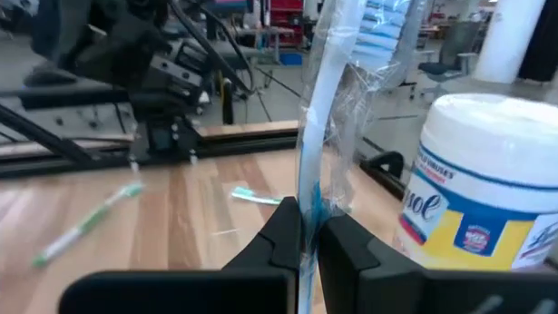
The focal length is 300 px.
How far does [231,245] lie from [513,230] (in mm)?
292

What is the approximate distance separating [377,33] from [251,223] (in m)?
0.366

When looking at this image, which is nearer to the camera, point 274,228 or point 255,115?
point 274,228

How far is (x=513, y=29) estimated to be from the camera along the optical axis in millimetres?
5050

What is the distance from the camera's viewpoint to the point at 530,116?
0.194 metres

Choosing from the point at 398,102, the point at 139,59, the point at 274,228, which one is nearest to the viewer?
the point at 274,228

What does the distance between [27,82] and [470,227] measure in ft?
3.402

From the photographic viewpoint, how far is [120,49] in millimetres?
241

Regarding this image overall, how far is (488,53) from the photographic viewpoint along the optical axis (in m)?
5.298

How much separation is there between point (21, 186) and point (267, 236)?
0.589 meters

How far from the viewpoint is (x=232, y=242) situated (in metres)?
0.384

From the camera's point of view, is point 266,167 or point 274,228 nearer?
point 274,228

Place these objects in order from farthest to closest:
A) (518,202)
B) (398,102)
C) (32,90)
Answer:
1. (398,102)
2. (32,90)
3. (518,202)

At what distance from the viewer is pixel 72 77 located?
33.33 inches

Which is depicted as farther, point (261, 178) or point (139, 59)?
point (261, 178)

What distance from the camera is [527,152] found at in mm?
174

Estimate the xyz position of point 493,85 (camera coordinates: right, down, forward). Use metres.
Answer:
(3.802, -1.263, 5.190)

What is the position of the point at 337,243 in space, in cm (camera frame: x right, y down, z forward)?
(1.4, 2.1, 7.1)

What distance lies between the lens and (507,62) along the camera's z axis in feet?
17.318

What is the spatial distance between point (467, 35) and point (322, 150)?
5.233m

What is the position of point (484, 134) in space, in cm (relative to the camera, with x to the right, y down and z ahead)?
(13.0, -1.4, 18.6)

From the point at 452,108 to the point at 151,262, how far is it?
34.8 centimetres

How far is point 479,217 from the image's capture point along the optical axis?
0.197 meters
